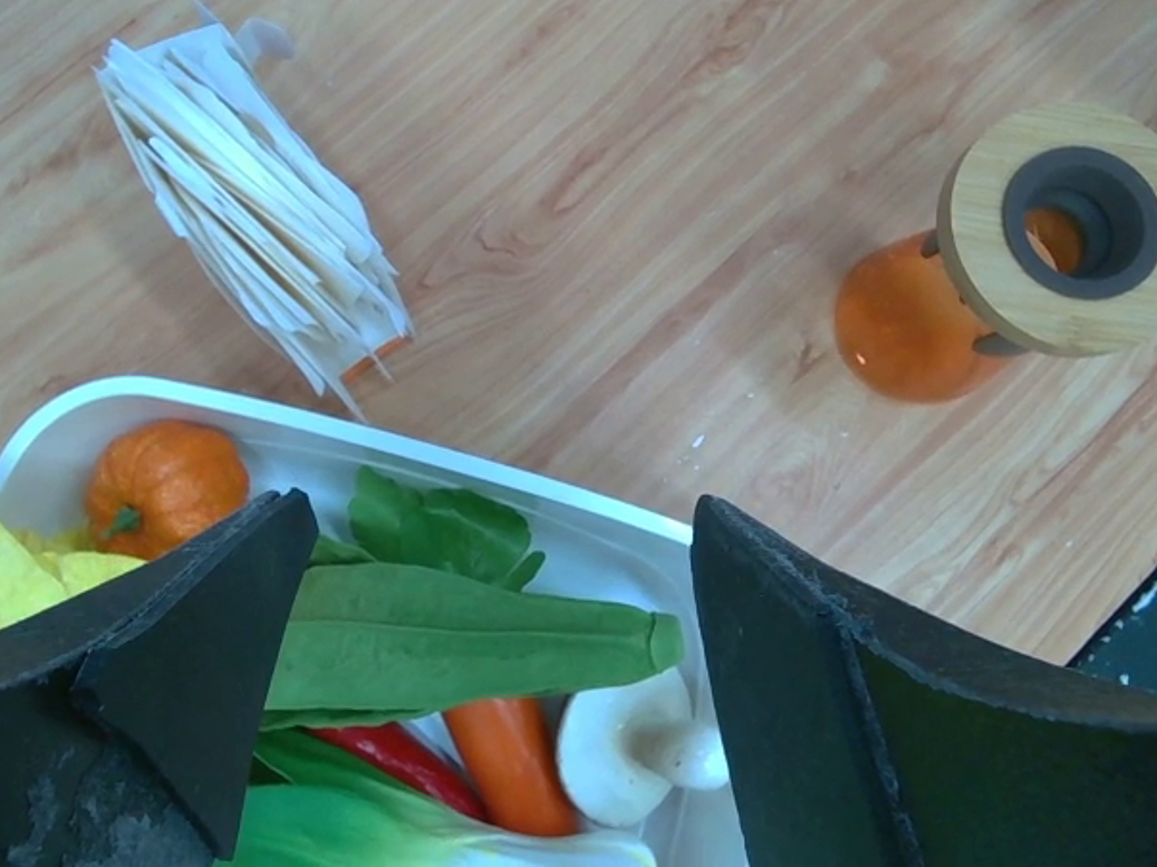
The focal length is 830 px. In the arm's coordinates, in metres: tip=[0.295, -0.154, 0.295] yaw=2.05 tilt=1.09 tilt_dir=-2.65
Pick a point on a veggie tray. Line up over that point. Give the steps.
Veggie tray: at (492, 714)
Going straight down, the gripper lands at: (506, 557)
Offset right in the picture ≈ -0.006 m
Offset up in the picture ≈ -0.071 m
Picture right, in the arm's axes = (cos(yaw), sin(yaw)) = (cos(2.05), sin(2.05)) = (-0.461, 0.887)
Picture up, in the arm's axes = (-sin(yaw), cos(yaw)) = (-0.887, -0.461)
Move = offset right × picture right + offset up × picture up = -0.006 × (-0.461, 0.887) + (-0.071) × (-0.887, -0.461) = (0.066, 0.027) m
Target = tip + move = (0.295, -0.154) + (0.066, 0.027) = (0.361, -0.127) m
Length of the move = √(0.066² + 0.027²) = 0.071 m
Lined up already (within 0.02 m)? 0.071 ≥ 0.02, so no
